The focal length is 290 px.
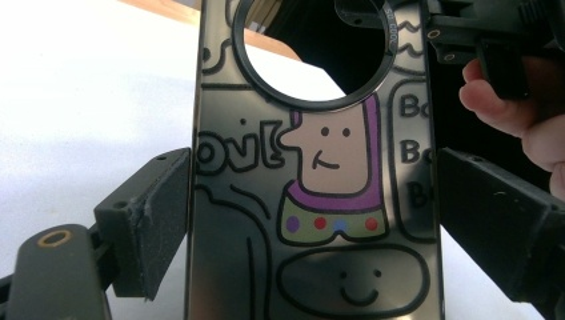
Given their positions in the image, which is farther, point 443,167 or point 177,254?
point 177,254

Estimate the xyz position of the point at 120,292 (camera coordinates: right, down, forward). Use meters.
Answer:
(-0.037, 0.030, 0.066)

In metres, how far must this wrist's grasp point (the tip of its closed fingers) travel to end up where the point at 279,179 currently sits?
0.022

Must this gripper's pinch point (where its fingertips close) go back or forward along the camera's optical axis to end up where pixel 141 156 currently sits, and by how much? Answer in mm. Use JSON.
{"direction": "forward", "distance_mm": 57}

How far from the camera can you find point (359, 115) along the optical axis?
0.097 meters

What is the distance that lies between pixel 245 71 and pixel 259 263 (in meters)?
0.061

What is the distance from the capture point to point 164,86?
0.738ft

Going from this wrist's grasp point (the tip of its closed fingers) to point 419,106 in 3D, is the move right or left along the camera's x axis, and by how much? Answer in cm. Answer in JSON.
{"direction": "right", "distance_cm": 3.7}

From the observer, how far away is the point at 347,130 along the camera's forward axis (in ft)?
0.315

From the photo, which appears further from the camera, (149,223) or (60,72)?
(60,72)

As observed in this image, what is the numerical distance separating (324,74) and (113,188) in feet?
1.428

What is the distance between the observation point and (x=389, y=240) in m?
0.092

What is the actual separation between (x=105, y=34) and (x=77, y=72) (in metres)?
0.061

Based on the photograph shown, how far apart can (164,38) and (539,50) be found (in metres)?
0.278

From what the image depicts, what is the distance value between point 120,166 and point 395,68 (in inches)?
5.65

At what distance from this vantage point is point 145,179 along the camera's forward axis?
0.071 meters

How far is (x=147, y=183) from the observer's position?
0.069 m

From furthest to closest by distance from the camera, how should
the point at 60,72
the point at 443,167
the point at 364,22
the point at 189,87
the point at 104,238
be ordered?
the point at 189,87, the point at 60,72, the point at 364,22, the point at 443,167, the point at 104,238

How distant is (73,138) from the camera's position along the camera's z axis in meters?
0.151

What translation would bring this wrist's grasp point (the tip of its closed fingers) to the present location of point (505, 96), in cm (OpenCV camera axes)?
(8.3, -2.8, 0.8)

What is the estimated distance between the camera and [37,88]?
15.8 centimetres

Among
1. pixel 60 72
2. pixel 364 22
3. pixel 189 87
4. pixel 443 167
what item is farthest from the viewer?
pixel 189 87

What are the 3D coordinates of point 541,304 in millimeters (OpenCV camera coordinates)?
(58, 32, 64)

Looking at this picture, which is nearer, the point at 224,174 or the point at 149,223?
the point at 149,223

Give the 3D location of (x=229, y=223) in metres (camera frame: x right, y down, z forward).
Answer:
(-0.015, 0.018, 0.084)

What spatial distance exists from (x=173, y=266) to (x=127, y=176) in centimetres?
5.7

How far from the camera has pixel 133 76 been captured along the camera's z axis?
211mm
